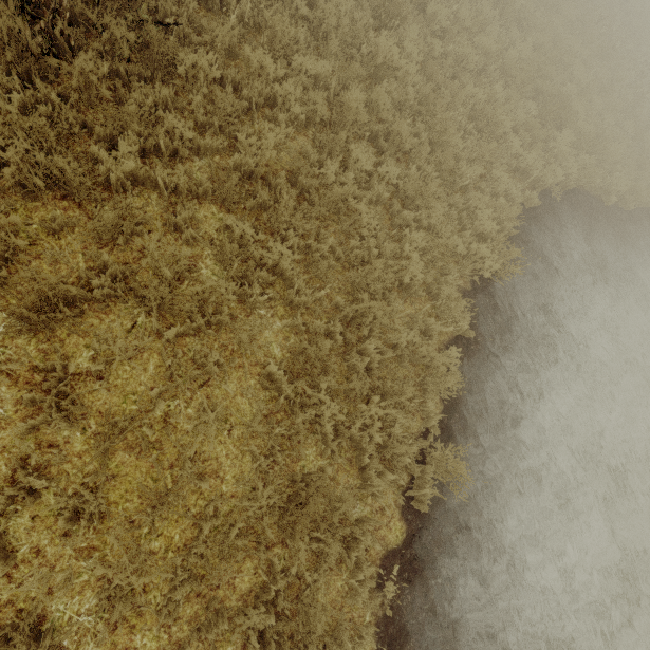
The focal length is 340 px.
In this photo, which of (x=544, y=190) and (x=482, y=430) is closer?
(x=482, y=430)

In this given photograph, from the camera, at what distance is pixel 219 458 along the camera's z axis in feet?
12.1

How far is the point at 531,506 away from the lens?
5.74 metres

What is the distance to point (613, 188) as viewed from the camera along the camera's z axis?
10.2 m

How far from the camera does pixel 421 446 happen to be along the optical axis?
4842 mm

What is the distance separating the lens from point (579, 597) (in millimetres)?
5731

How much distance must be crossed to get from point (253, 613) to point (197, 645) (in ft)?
1.95

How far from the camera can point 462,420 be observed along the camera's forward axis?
17.9 ft

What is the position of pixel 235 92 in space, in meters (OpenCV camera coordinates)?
(-1.38, -3.58, 5.16)

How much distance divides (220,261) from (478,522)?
208 inches

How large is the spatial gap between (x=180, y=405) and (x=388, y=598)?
339 centimetres

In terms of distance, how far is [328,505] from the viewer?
403 centimetres

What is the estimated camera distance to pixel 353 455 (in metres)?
4.39

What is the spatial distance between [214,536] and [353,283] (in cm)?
356

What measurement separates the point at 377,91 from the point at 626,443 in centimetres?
918

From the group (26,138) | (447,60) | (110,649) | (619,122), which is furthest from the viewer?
(619,122)

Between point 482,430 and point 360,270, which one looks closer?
point 360,270

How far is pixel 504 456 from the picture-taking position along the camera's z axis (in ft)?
18.9

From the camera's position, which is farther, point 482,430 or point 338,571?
point 482,430

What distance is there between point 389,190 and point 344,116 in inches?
62.0

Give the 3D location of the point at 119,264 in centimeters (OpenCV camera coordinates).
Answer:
(-229, -67, 375)

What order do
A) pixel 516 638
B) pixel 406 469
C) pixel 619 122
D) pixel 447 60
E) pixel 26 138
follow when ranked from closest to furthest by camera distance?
1. pixel 26 138
2. pixel 406 469
3. pixel 516 638
4. pixel 447 60
5. pixel 619 122

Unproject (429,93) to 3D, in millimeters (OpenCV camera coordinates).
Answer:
(2184, -4834, 7036)
